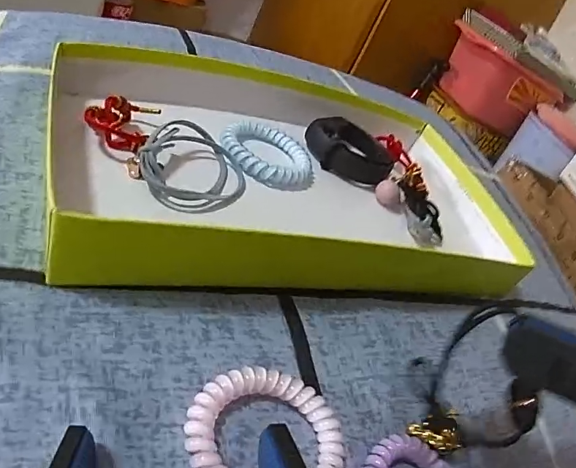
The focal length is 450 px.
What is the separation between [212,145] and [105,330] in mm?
121

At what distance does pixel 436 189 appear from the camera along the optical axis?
1.118ft

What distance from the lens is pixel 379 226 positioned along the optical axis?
257 mm

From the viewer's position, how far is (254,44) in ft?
5.688

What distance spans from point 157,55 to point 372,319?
0.185m

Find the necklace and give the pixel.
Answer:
(445, 428)

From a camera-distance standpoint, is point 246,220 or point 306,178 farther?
point 306,178

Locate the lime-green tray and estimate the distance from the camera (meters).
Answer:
[284, 257], 0.166 meters

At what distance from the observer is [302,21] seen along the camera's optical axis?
1.371 meters

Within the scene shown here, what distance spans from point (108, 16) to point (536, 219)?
4.283 ft

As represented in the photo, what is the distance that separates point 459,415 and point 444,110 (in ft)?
3.568

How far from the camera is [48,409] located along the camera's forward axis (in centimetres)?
10.8

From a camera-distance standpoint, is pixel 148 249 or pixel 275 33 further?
pixel 275 33

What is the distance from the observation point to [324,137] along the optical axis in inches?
10.60

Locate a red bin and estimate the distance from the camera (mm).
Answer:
(514,74), 977 mm

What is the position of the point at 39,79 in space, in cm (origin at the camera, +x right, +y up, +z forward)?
(-14.0, 10.0, 23.0)

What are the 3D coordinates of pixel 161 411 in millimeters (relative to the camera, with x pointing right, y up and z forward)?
(-38, -54, 125)

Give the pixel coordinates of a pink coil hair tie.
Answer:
(259, 428)

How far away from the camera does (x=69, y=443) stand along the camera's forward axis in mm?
91

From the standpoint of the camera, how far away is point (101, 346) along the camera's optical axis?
0.131 meters

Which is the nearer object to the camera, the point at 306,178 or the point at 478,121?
the point at 306,178

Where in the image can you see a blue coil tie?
(266,156)
